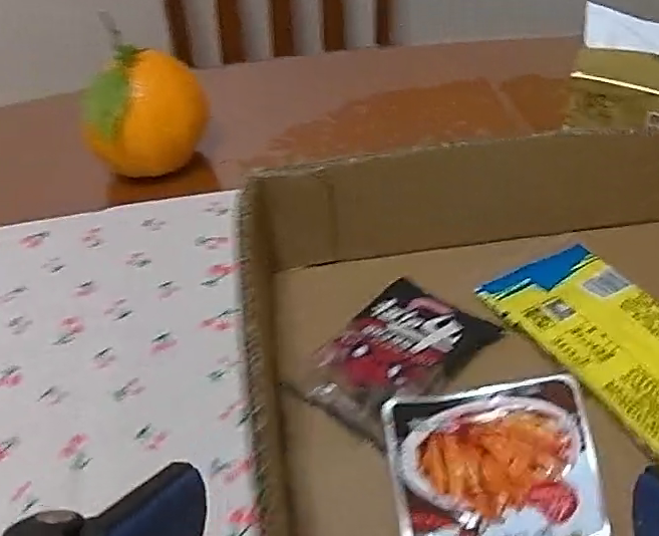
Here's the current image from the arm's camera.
Which is the far one, the silver fish-snack pouch near column 500, row 527 or pixel column 326, row 105? Pixel column 326, row 105
Find the distance between the orange near column 143, row 115 and the camera. 44.1 centimetres
What's the length of the vector from the orange near column 143, row 115 to the dark red packet near column 399, row 351? 23.1 centimetres
Give me the range from the camera to the yellow packet near column 650, row 371. 29.4 centimetres
Determine whether the dark red packet near column 399, row 351 or pixel column 6, row 336 is closer to the camera. The dark red packet near column 399, row 351
am i right that pixel column 437, row 14 is further from camera than pixel column 56, row 351
Return a boolean. True
